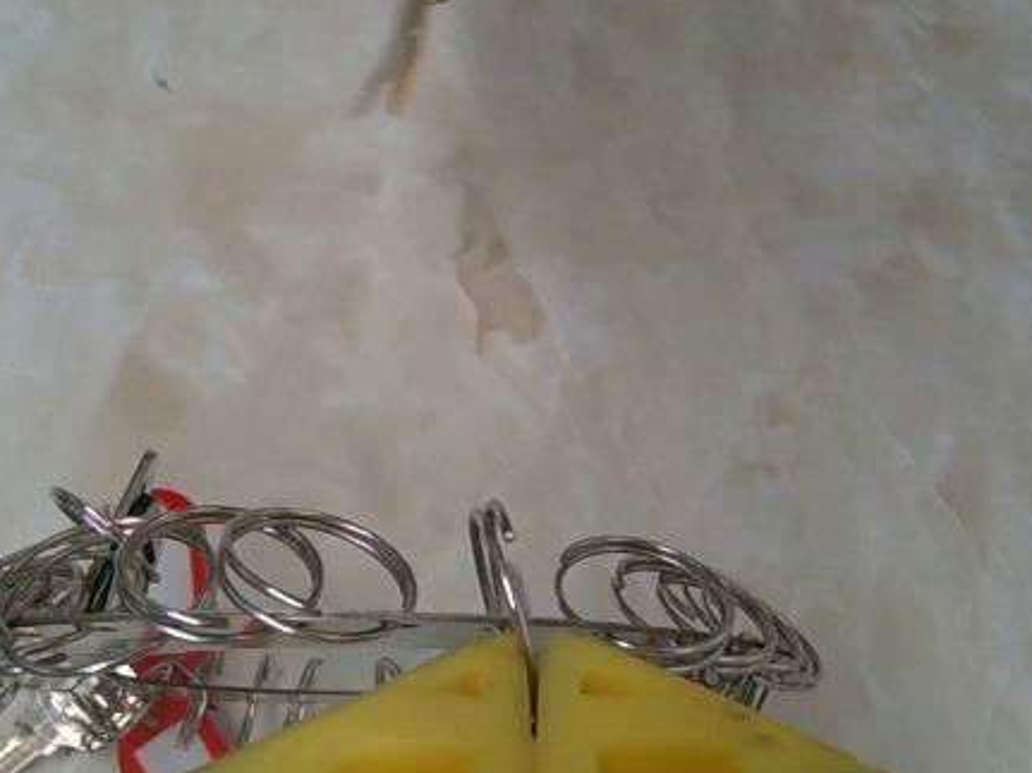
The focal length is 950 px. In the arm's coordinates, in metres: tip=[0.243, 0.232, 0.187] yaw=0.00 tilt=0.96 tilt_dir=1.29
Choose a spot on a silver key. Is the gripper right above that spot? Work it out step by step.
Silver key: pixel (87, 716)
Where the gripper would land: (277, 751)
Offset right in the picture ≈ -0.046 m
Offset up in the picture ≈ 0.006 m
Picture right, in the arm's axes = (cos(yaw), sin(yaw)) = (cos(0.00), sin(0.00)) = (1.000, 0.000)
Picture up, in the arm's axes = (-sin(yaw), cos(yaw)) = (0.000, 1.000)
Move = offset right × picture right + offset up × picture up = -0.046 × (1.000, 0.000) + 0.006 × (0.000, 1.000) = (-0.046, 0.006) m
Target = tip + move = (0.243, 0.232) + (-0.046, 0.006) = (0.197, 0.238) m
Distance to move = √((-0.046)² + 0.006²) = 0.046 m
Lined up (within 0.02 m)? 0.046 ≥ 0.02, so no
